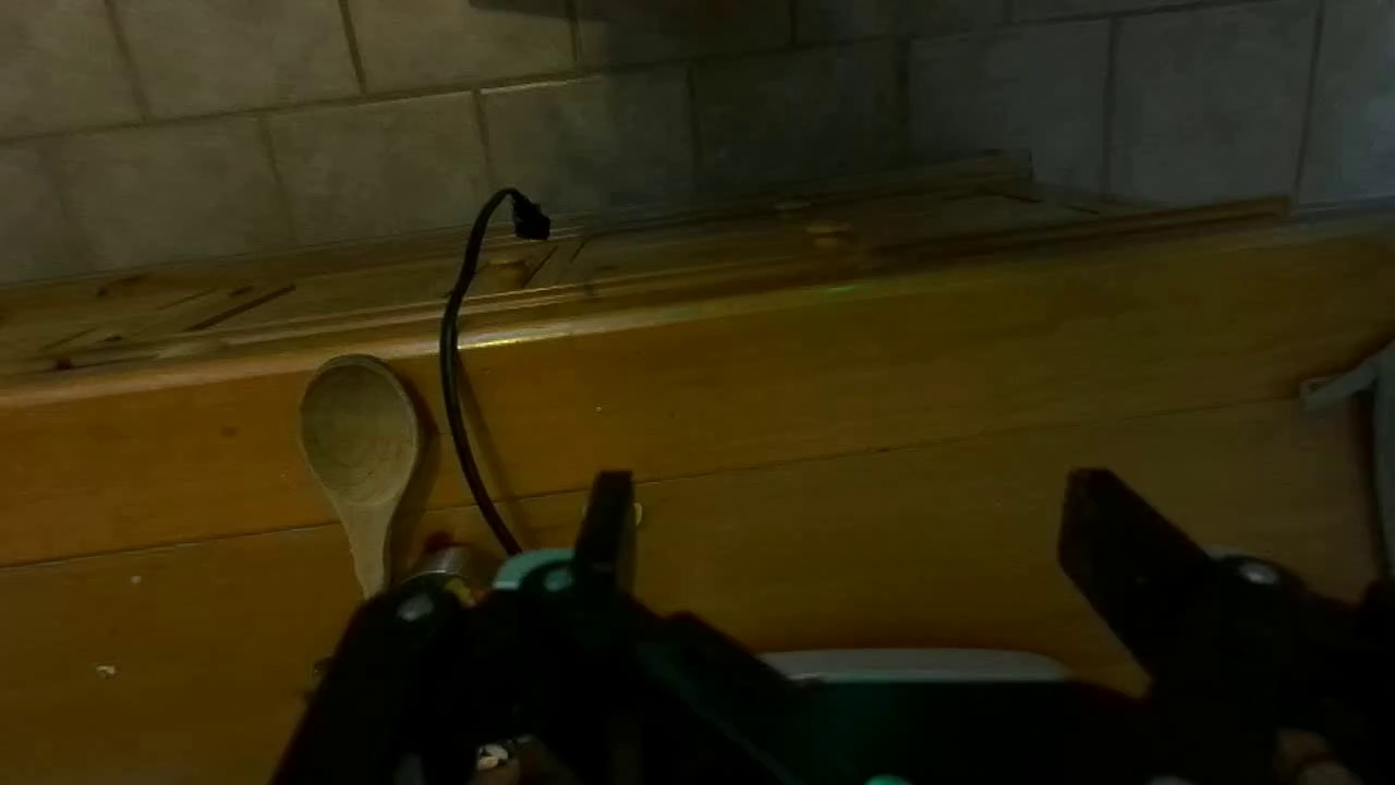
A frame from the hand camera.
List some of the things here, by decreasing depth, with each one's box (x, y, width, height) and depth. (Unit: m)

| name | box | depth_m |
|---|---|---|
| black cable | [439, 188, 111, 367] | 0.573 |
| wooden spoon | [300, 355, 123, 241] | 0.389 |

